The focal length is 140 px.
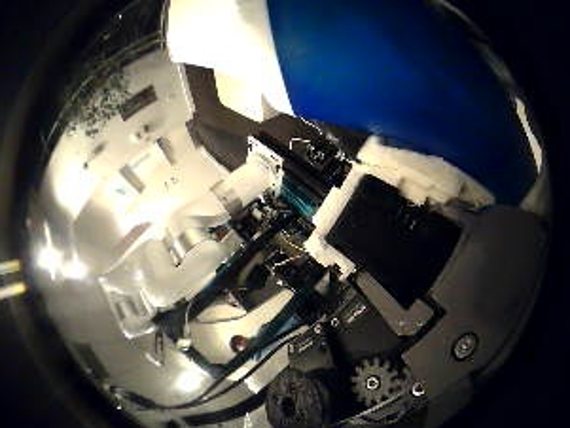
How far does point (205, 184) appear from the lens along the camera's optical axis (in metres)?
2.96

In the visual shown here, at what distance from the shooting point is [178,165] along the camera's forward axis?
9.691 feet

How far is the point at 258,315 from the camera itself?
377.9 centimetres

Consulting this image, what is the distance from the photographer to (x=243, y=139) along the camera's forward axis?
6.143 ft

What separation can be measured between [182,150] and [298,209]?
3895 millimetres

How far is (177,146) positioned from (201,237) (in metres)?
3.75

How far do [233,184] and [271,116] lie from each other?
0.76 metres

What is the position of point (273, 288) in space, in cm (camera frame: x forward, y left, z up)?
(413.0, 35.9, -230.1)

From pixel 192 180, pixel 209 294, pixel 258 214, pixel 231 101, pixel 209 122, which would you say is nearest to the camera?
pixel 209 294

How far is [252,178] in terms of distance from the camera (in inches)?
14.47

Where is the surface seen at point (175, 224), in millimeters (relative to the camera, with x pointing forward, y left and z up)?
(272, 244, -25)

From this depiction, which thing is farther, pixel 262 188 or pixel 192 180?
pixel 192 180

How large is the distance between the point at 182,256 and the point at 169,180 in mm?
3703

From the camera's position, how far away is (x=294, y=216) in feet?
1.62

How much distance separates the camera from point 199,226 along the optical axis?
29.9cm

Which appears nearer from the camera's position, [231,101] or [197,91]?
[231,101]

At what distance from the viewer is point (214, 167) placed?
317.8cm

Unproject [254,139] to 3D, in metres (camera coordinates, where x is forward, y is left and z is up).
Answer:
(0.352, 0.083, 0.200)

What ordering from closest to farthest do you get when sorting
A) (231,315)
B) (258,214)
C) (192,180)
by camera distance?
(258,214) < (192,180) < (231,315)

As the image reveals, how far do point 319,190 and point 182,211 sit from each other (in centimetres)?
32.8

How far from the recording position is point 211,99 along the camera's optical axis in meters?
1.70

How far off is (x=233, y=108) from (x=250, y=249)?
3.647 feet

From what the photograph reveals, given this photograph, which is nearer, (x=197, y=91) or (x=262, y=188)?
(x=262, y=188)
